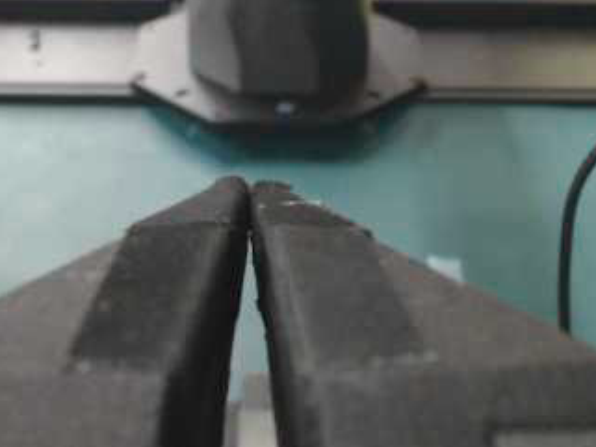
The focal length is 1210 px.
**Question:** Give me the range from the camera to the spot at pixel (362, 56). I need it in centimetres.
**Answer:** 76 centimetres

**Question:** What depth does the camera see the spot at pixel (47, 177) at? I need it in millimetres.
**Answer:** 721 millimetres

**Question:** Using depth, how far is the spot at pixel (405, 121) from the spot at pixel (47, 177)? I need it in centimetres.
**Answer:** 24 centimetres

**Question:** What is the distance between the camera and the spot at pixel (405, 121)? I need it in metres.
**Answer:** 0.79 metres

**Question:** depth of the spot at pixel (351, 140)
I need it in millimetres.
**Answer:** 767 millimetres

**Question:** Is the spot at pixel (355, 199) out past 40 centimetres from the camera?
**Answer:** yes

